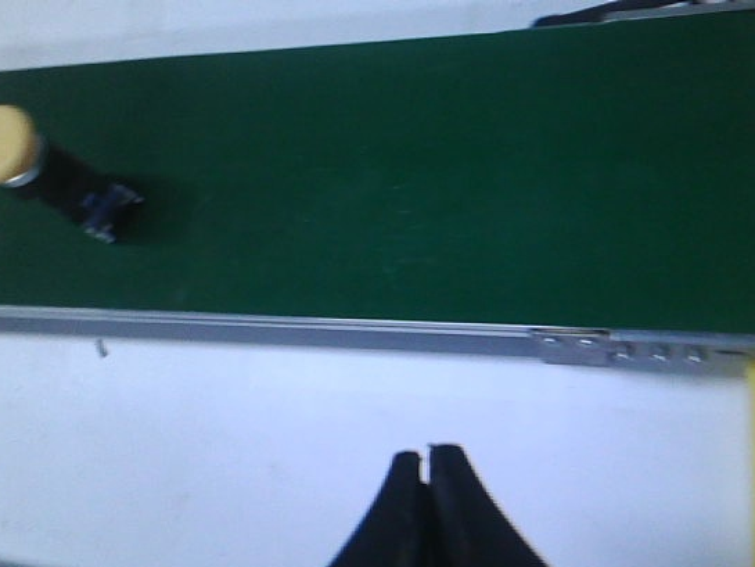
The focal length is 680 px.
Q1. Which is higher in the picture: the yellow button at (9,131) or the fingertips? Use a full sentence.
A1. The yellow button at (9,131) is higher in the picture.

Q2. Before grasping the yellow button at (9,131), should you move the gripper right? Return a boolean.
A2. False

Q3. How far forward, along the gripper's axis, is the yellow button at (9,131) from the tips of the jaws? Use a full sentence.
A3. The fingertips would draw even with the yellow button at (9,131) after a forward move of 220 mm.

